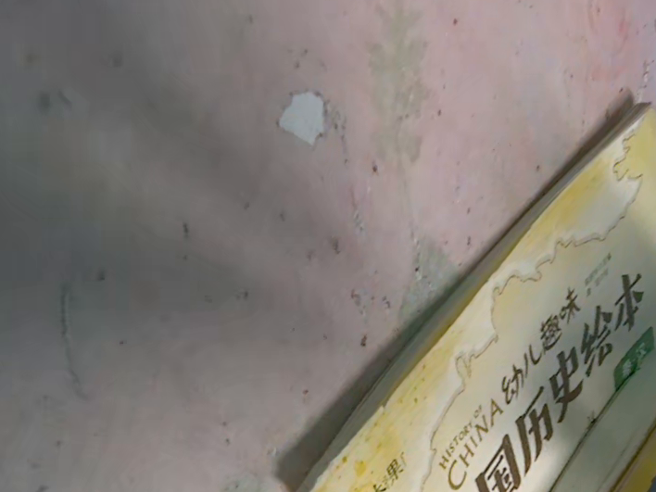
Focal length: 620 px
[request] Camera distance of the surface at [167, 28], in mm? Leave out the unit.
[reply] 126
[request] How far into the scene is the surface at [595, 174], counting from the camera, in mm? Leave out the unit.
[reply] 217
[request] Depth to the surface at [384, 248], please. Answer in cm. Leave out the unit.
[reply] 16.0
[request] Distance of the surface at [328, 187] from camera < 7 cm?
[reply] no
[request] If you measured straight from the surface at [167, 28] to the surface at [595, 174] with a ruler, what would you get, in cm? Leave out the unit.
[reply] 15.1
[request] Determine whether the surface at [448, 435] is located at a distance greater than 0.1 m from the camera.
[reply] yes
